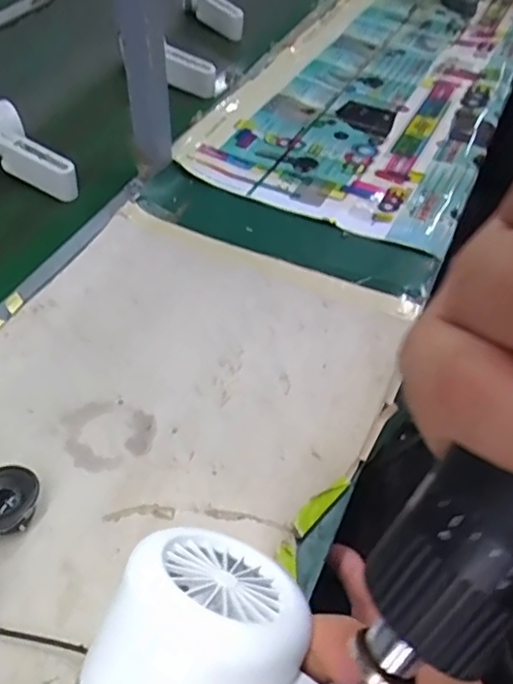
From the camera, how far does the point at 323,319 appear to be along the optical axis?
0.555m

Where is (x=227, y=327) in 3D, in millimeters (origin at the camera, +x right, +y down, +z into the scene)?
(-26, -13, 547)

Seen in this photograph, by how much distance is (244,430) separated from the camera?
18.63 inches

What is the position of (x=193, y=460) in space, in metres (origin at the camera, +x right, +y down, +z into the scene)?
(-0.048, 0.090, 0.452)

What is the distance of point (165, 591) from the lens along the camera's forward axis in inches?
6.16

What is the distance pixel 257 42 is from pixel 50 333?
1129 millimetres

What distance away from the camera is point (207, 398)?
19.41 inches

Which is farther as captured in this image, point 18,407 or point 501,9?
point 501,9

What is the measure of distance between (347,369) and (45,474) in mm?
256

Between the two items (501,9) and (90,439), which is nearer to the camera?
(90,439)

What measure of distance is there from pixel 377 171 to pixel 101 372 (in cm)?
43.2

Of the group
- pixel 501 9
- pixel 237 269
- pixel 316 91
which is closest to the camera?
pixel 237 269

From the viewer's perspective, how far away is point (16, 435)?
0.464 meters

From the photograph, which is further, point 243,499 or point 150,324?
point 150,324

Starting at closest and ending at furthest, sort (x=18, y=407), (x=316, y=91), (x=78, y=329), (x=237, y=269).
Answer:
(x=18, y=407)
(x=78, y=329)
(x=237, y=269)
(x=316, y=91)

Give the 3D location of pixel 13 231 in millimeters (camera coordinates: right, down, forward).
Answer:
(-291, -133, 718)

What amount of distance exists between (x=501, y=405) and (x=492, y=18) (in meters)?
1.287

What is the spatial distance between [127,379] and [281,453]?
14.5 cm

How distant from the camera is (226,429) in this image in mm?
474

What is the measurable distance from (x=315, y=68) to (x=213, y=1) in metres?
0.263

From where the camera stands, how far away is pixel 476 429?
0.365ft

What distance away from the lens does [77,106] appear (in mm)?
641

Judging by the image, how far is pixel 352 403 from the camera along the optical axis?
0.484 metres
